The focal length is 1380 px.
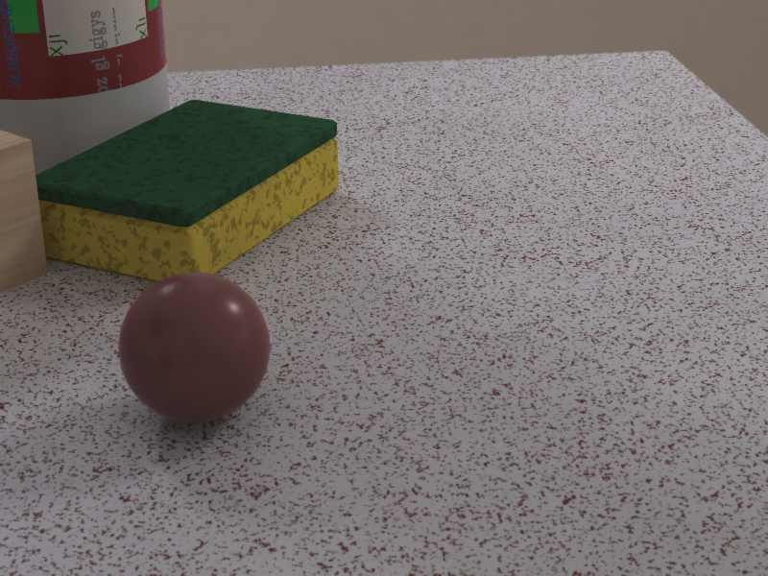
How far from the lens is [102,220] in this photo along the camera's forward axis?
44.9 cm

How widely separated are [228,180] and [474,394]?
125mm

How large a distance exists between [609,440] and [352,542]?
0.079m

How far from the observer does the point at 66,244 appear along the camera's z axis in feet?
1.509

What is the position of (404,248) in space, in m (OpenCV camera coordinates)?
(0.007, -0.014, 0.475)

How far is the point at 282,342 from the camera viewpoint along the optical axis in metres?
0.412

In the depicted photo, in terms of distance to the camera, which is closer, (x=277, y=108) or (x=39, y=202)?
(x=39, y=202)

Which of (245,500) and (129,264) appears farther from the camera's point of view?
(129,264)

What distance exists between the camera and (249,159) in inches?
18.69

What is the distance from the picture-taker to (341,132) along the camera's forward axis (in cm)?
58.9

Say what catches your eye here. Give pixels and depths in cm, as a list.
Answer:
- ball (194, 347): 34.6 cm

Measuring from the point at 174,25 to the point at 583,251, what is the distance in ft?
7.976

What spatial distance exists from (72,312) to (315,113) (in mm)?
210

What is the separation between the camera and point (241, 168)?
467 mm

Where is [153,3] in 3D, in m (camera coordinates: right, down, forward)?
(-0.087, -0.107, 0.520)

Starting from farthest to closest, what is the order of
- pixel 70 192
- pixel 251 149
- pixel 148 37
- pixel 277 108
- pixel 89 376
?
pixel 277 108, pixel 148 37, pixel 251 149, pixel 70 192, pixel 89 376

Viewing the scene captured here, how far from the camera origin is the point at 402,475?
34.5cm

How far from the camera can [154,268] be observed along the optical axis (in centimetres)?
44.7
